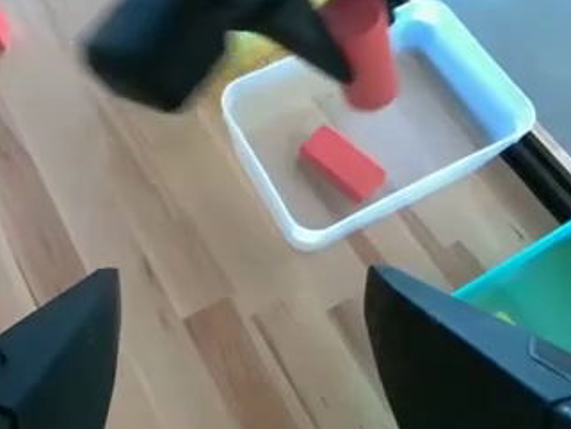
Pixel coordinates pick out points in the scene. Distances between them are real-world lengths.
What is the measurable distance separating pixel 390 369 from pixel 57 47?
47.3 centimetres

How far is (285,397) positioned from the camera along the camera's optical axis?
1.303ft

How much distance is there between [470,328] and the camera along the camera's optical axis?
0.083 meters

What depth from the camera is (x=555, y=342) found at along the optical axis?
1.402ft

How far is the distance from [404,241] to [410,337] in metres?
0.362

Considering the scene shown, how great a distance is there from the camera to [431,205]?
459 mm

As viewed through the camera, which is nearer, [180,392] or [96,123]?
[180,392]

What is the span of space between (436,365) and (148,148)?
398 mm

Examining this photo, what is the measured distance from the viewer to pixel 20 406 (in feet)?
0.188

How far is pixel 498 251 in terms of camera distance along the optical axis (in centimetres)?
44.9

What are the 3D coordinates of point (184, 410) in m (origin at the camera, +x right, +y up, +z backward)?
(-0.069, -0.132, -0.386)

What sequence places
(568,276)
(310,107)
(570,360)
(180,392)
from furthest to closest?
(310,107), (568,276), (180,392), (570,360)

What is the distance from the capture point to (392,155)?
470 millimetres

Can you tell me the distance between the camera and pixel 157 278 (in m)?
0.416

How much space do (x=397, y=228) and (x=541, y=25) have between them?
1384 millimetres

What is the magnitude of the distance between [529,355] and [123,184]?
0.399 m

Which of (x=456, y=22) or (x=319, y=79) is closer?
(x=456, y=22)

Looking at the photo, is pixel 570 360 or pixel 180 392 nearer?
pixel 570 360

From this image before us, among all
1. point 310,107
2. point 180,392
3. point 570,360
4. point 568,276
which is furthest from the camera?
point 310,107

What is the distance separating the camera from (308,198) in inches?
17.79

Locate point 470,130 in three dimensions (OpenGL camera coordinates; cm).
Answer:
(14.4, 6.7, -48.3)

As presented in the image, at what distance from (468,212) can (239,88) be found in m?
0.197

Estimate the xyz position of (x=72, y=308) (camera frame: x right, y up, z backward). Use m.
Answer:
(-0.032, -0.014, -0.082)
